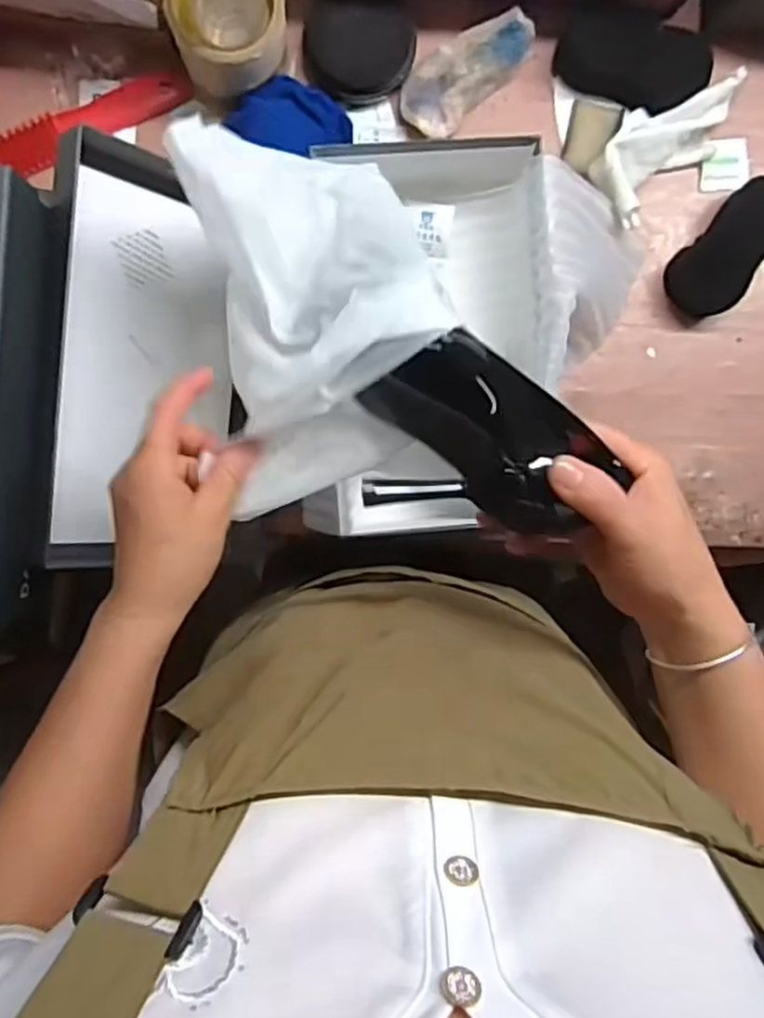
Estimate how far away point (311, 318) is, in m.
0.386
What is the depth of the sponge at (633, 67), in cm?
62.2
